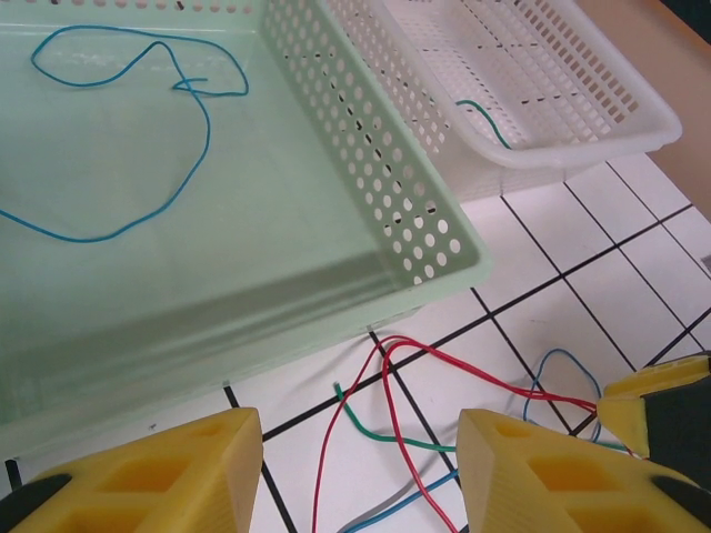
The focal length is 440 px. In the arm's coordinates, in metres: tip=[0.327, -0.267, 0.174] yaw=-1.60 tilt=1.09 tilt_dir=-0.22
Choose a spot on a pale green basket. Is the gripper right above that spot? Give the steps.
Pale green basket: at (421, 211)
Spot straight below the gripper: (244, 506)
Gap right in the picture ≈ 0.080 m
Gap up in the picture ≈ 0.166 m
Picture right, in the arm's axes = (cos(yaw), sin(yaw)) = (cos(-1.60), sin(-1.60)) = (-0.029, -1.000)
Picture up, in the arm's axes = (-sin(yaw), cos(yaw)) = (1.000, -0.029)
Move = gap right · picture right + gap up · picture up = 0.080 · (-0.029, -1.000) + 0.166 · (1.000, -0.029) = (0.164, -0.085) m
New position = tip + move = (0.327, -0.267) + (0.164, -0.085) = (0.491, -0.352) m
Distance to move = √(0.164² + (-0.085)²) = 0.185 m
Lined up (within 0.02 m)? 0.185 ≥ 0.02, so no
